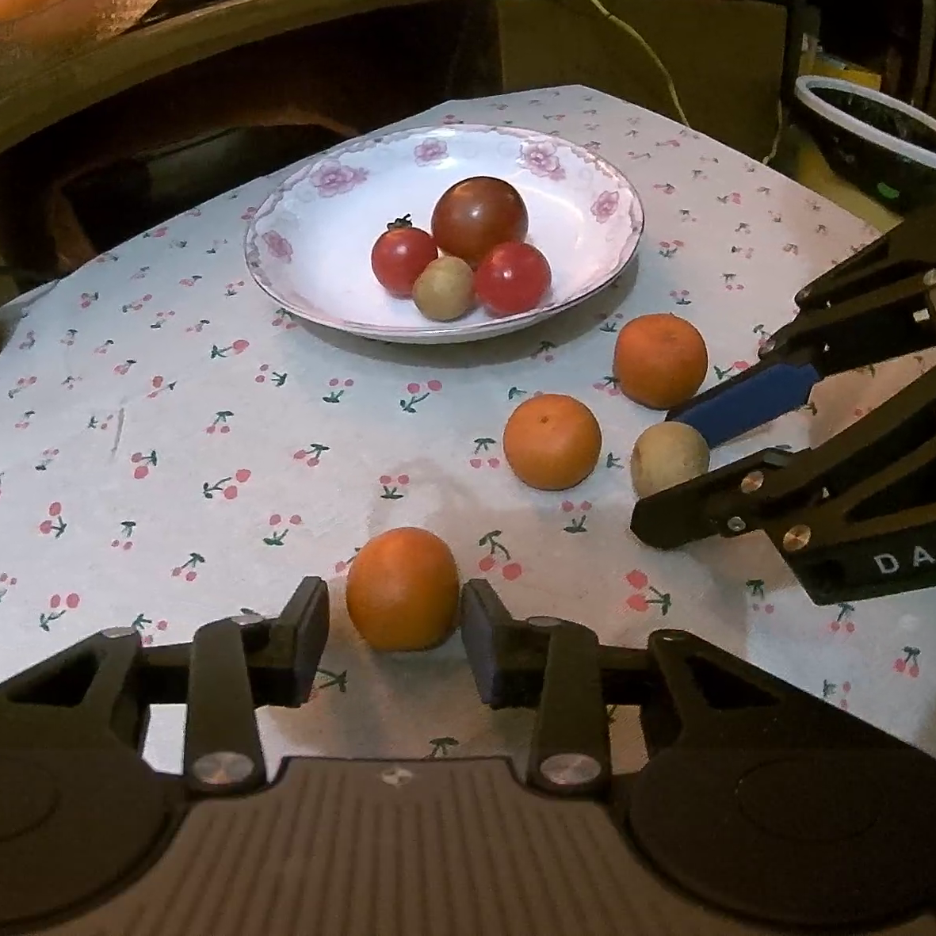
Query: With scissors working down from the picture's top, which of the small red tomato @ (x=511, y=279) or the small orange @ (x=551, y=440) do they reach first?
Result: the small red tomato
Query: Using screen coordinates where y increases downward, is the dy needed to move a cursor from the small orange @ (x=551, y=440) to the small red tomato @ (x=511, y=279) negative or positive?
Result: negative
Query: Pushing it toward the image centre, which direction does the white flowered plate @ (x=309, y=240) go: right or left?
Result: right
